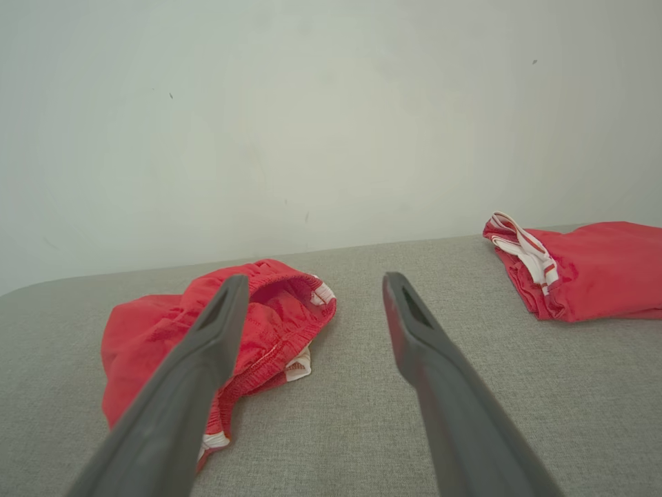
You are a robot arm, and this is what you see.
[request] Which one is closer to the lens, pixel (183, 471) or pixel (81, 251), in this image?
[reply] pixel (183, 471)
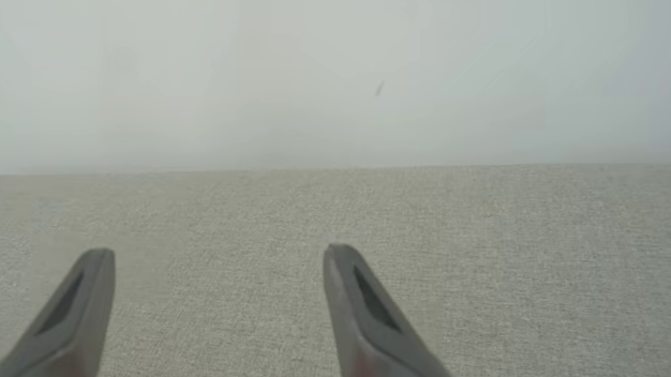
[request] Which one is closer to the lens, pixel (362, 338) or pixel (39, 146), in this image?
[reply] pixel (362, 338)
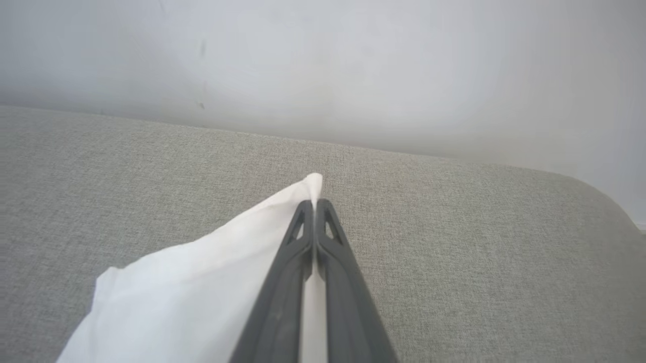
[request] Which one is closer to the lens, pixel (77, 103) or pixel (194, 15), in this image?
[reply] pixel (194, 15)
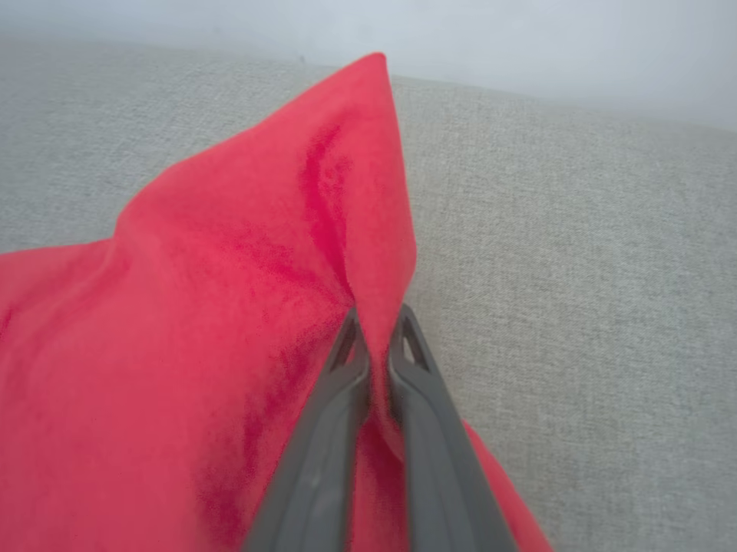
[request] Which one is closer to the lens, pixel (691, 277) or pixel (617, 54), in this image?
[reply] pixel (691, 277)
